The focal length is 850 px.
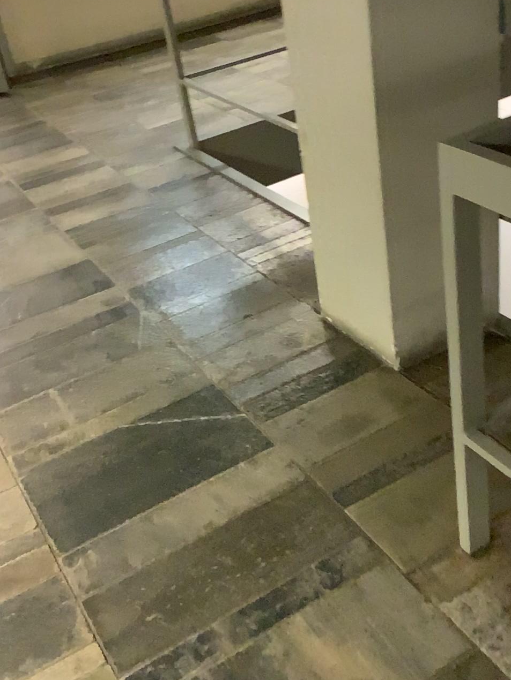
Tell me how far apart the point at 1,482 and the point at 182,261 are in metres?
1.16

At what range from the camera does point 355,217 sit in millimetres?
2211

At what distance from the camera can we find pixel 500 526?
5.89ft

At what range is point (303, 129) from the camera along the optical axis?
2339 mm

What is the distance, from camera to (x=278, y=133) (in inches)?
168

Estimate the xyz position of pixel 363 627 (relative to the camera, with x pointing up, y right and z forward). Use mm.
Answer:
(-553, 208, 1663)

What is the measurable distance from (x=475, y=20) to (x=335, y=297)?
86 cm

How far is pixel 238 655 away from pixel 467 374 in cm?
69

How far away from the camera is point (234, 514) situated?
1975mm

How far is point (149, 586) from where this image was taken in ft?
6.02

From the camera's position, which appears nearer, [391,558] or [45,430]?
[391,558]

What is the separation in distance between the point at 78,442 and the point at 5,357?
0.56 meters

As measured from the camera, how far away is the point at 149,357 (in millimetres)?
2585

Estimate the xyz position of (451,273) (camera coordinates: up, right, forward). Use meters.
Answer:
(0.12, 0.34, 1.47)

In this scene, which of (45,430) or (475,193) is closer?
(475,193)

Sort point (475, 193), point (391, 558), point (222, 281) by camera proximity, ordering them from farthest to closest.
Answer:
point (222, 281) > point (391, 558) > point (475, 193)

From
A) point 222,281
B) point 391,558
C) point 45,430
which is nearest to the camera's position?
point 391,558

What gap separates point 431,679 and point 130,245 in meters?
2.12

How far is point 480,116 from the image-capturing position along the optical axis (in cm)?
210

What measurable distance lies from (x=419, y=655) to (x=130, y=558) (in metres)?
0.67

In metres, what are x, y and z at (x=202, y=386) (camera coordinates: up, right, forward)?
(-0.13, -0.15, 2.42)

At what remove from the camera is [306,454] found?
2.10m
